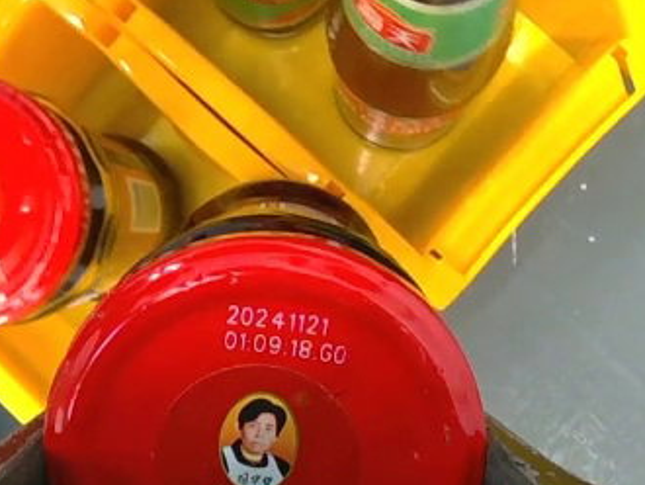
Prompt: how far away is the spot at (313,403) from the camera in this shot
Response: 109 mm

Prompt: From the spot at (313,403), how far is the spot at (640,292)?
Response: 241 mm

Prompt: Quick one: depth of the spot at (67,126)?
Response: 197 mm

